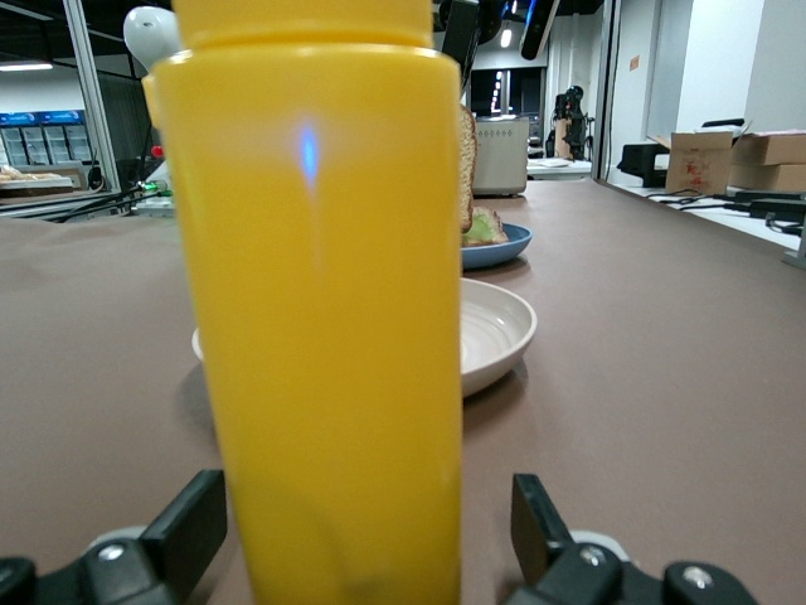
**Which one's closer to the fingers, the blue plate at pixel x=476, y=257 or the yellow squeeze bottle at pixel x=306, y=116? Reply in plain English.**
Between the yellow squeeze bottle and the blue plate, the end-of-arm tool is nearest to the yellow squeeze bottle.

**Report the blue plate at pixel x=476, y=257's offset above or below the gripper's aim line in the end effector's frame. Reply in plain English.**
The gripper's vertical error to the blue plate at pixel x=476, y=257, expressed in its own frame, is 2.7 inches up.

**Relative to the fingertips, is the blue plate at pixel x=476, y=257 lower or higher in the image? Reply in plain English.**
In the image, the blue plate at pixel x=476, y=257 appears higher than the fingertips.

